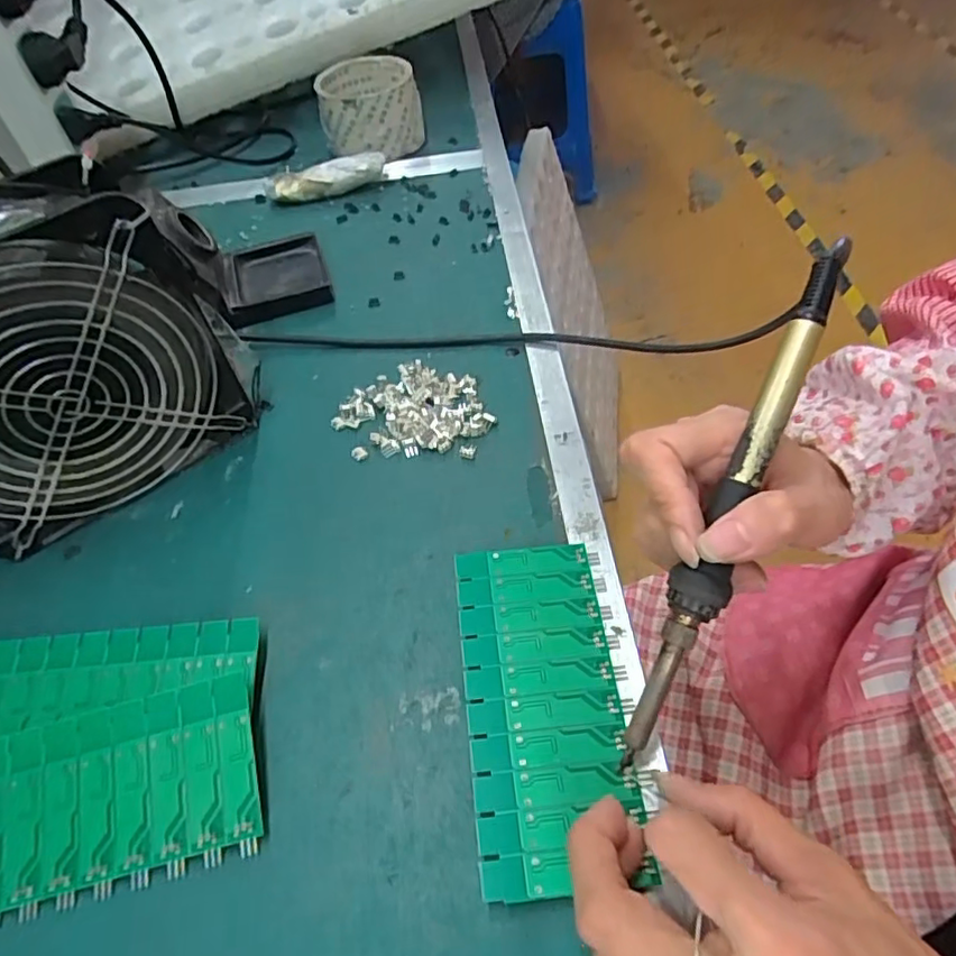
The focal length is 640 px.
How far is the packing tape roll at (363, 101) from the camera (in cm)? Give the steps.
Edge pixels: (318, 110), (422, 110)
Real size ≈ 9.1 cm
Apparent size = 422 - 318 = 104 px
Distance from the camera = focal length · real size / apparent size = 640 · 9.1 / 104 = 56.0 cm
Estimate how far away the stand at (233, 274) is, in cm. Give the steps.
Edge pixels: (155, 225), (329, 273)
Real size ≈ 12.2 cm
Apparent size = √((329 - 155)² + (273 - 225)²) = 180 px
Distance from the camera = focal length · real size / apparent size = 640 · 12.2 / 180 = 43.4 cm
